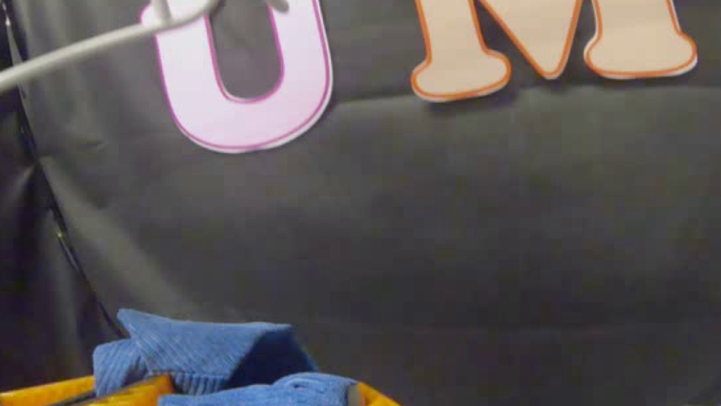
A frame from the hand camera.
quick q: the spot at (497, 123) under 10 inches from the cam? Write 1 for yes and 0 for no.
0

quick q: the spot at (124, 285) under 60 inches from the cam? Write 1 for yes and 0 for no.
1

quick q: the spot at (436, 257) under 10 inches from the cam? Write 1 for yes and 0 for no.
0

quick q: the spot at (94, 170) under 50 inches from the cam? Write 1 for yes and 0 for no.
1

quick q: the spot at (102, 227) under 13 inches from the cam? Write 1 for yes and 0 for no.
0

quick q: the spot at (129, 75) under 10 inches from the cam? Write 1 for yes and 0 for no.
0

